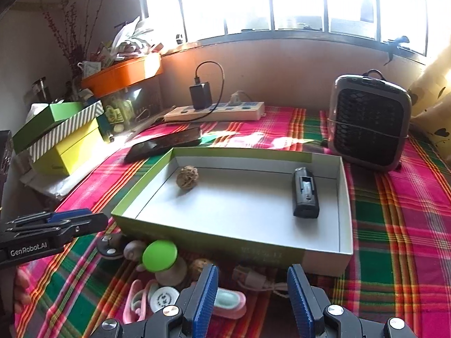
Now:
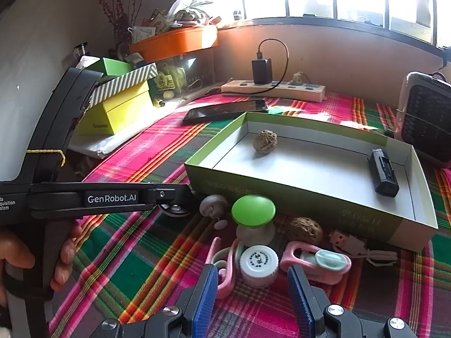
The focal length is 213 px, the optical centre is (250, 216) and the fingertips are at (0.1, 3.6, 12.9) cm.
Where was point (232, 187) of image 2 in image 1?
[149, 232]
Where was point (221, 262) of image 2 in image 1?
[139, 302]
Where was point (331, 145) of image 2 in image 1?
[256, 170]
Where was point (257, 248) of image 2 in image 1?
[164, 290]
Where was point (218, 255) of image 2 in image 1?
[137, 296]
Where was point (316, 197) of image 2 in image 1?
[214, 239]
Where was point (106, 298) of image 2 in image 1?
[66, 334]
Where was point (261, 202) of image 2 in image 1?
[165, 248]
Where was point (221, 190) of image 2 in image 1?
[143, 235]
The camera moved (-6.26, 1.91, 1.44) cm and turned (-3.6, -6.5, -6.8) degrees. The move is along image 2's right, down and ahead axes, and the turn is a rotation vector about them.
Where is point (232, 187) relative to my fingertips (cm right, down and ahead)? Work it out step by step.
In image 1: (149, 232)
Lens distortion: too large to triangulate
Estimated depth: about 19.2 cm
Right of the camera = (x - centre x) * depth / focal length = (232 - 250) * 19.2 / 213 = -1.6 cm
Down from the camera = (y - centre y) * depth / focal length = (187 - 216) * 19.2 / 213 = -2.6 cm
Offset = (right, down, depth) - fingertips = (-1.6, -2.6, 19.2) - (0.1, 3.6, 12.9) = (-1.7, -6.2, 6.3) cm
If I closed now, would that point be between the fingertips? no
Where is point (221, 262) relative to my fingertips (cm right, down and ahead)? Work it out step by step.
In image 1: (139, 302)
Lens distortion: too large to triangulate
Estimated depth: about 15.1 cm
Right of the camera = (x - centre x) * depth / focal length = (221 - 250) * 15.1 / 213 = -2.1 cm
Down from the camera = (y - centre y) * depth / focal length = (262 - 216) * 15.1 / 213 = 3.3 cm
Offset = (right, down, depth) - fingertips = (-2.1, 3.3, 15.1) - (0.1, 3.6, 12.9) = (-2.2, -0.3, 2.2) cm
If I closed now, would that point be between the fingertips? no
